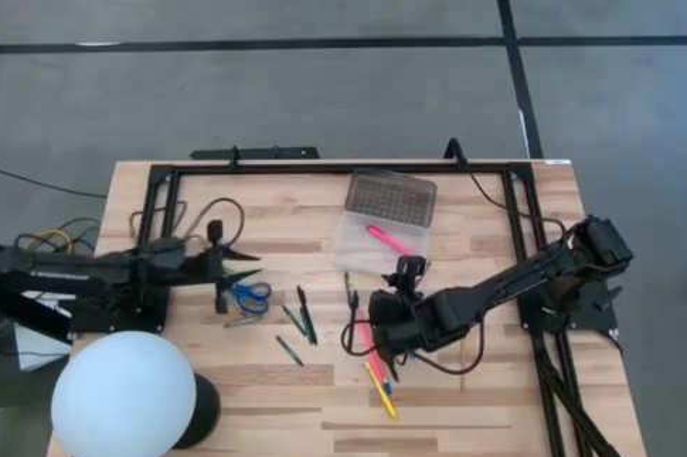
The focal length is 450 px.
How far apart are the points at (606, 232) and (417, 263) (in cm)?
30.9
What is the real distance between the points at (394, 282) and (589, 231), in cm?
34.4
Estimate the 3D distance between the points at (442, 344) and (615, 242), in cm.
29.6
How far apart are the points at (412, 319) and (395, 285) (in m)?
0.112
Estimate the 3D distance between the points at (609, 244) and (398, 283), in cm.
35.2
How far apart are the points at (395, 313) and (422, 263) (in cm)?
10.6
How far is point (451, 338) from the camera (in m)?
0.710
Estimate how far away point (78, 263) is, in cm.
79.5
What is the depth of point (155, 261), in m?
0.769
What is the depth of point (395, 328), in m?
0.731
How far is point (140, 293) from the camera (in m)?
0.921
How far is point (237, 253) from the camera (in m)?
0.902
